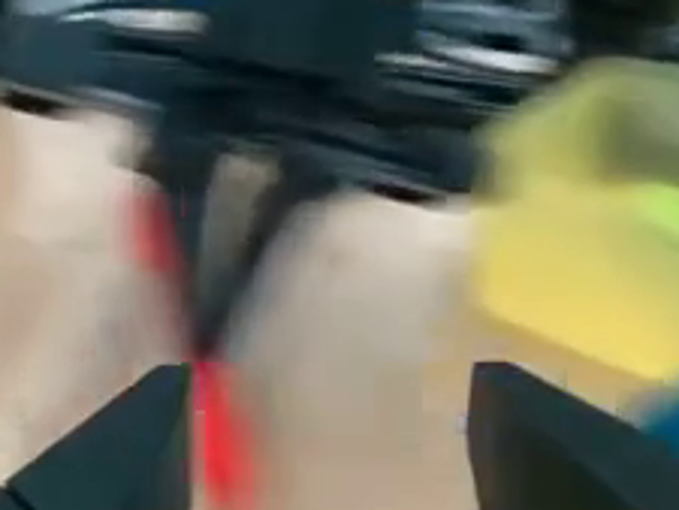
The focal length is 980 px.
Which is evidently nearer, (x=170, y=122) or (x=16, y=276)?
(x=170, y=122)

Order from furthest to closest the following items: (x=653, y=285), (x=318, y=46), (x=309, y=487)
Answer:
(x=653, y=285) > (x=309, y=487) > (x=318, y=46)

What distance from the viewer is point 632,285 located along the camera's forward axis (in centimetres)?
37.6

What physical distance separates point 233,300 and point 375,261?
124 millimetres

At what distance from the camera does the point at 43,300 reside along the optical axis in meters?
0.39

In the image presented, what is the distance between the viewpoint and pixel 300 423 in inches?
13.53

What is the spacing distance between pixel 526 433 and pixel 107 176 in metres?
0.43

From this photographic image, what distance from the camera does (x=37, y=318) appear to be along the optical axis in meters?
0.38

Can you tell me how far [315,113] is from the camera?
0.32 metres

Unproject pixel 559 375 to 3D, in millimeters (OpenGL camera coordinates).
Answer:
(83, -46, -387)

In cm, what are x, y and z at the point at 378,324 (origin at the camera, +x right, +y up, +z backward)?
(1.5, -2.8, -40.6)

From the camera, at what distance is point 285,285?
42.3 cm

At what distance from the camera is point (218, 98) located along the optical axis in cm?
31.7

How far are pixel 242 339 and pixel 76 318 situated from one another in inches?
2.63

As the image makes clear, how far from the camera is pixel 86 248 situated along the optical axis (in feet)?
1.41

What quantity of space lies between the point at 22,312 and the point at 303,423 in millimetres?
124

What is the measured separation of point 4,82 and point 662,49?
0.37 metres

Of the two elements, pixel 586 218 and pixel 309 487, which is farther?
pixel 586 218

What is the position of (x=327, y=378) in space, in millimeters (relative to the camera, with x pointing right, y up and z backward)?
(-6, -46, -369)

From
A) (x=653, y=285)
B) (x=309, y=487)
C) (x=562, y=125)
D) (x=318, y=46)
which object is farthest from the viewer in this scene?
(x=562, y=125)

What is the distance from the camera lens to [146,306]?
0.40m
